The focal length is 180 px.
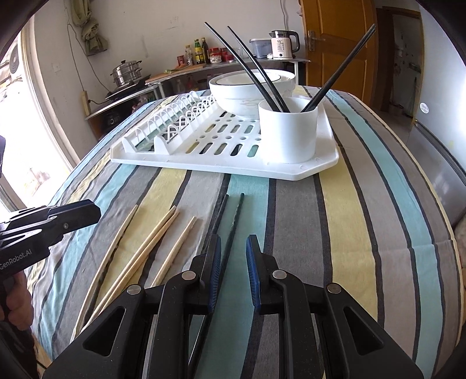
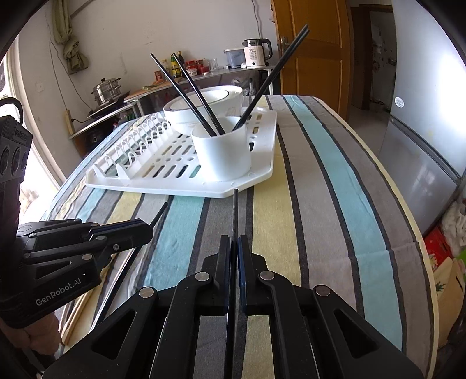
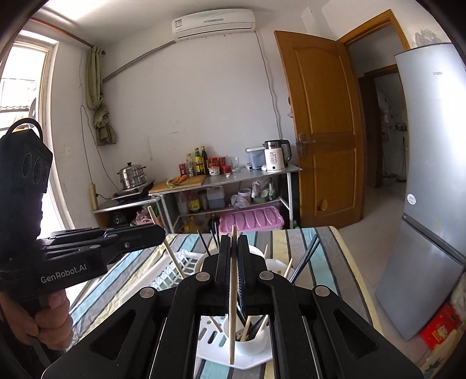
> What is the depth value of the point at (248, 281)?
roughly 7.5 centimetres
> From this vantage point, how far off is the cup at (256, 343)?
roughly 19.8 centimetres
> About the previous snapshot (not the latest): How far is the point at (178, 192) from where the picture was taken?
roughly 21.5 centimetres
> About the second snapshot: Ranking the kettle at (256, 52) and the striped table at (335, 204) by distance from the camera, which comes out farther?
the kettle
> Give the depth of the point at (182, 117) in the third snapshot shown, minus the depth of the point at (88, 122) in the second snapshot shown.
48.0 centimetres
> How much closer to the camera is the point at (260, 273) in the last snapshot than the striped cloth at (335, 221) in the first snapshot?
6.7 centimetres
